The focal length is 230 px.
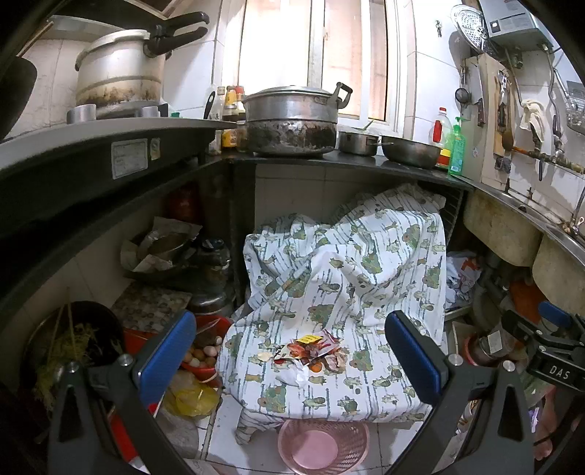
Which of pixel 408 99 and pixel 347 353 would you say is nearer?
pixel 347 353

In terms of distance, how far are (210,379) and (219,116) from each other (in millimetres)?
877

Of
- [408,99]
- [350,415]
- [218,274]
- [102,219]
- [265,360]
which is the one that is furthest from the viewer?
[408,99]

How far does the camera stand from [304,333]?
2.022ft

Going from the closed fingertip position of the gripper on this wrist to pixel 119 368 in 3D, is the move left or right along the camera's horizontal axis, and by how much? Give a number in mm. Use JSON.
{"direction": "left", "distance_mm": 65}

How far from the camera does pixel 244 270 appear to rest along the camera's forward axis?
32.38 inches

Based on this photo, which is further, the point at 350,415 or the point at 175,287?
the point at 175,287

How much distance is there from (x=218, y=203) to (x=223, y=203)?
3.4 cm

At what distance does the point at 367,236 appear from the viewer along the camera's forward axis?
24.85 inches

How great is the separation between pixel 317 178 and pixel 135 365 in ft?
3.038

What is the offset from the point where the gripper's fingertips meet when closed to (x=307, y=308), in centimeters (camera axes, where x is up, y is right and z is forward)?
(-13.3, 4.5, 45.1)

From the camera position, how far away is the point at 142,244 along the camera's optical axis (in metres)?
0.704

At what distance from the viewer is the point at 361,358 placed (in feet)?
1.774

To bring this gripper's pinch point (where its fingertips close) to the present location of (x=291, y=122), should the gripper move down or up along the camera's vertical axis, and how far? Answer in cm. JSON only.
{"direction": "up", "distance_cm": 32.2}

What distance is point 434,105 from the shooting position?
0.679 metres

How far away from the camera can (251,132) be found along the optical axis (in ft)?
1.713

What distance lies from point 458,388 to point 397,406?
20.87 inches

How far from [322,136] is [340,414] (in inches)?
26.37

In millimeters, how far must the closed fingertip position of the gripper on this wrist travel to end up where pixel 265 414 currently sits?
443

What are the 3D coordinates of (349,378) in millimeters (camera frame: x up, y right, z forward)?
(-337, 149, 487)

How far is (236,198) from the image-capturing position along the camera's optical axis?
0.688 m

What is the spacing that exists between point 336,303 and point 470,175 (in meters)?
0.798

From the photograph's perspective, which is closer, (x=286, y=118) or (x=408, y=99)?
(x=286, y=118)

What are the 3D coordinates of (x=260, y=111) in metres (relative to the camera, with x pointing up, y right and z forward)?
(0.328, -0.073, 0.473)

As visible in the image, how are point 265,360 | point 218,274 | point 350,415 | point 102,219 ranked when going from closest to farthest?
1. point 102,219
2. point 350,415
3. point 265,360
4. point 218,274

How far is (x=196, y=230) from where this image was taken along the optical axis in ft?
2.527

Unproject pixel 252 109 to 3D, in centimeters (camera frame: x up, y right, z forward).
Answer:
(34.5, -9.7, 48.7)
